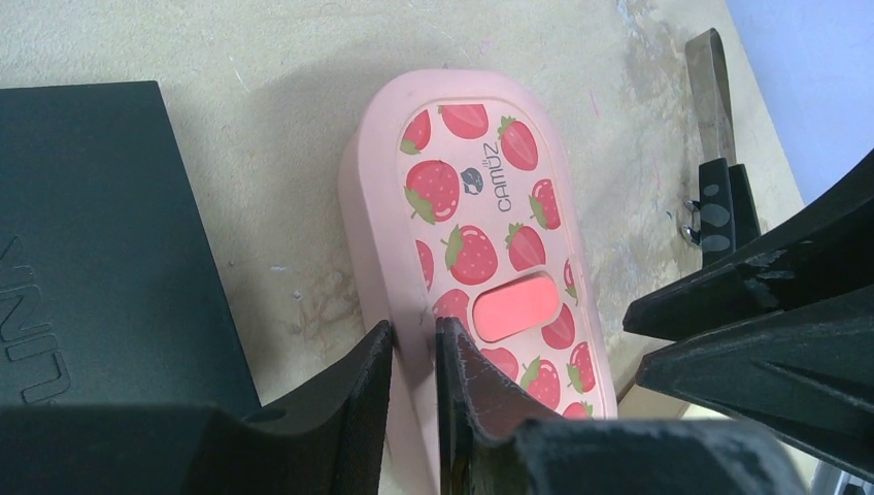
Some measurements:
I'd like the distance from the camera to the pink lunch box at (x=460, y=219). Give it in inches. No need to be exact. 6in.
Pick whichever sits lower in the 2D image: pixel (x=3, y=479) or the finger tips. Pixel (x=3, y=479).
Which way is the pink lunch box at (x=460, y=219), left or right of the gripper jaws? Right.
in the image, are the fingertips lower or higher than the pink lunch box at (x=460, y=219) Lower.
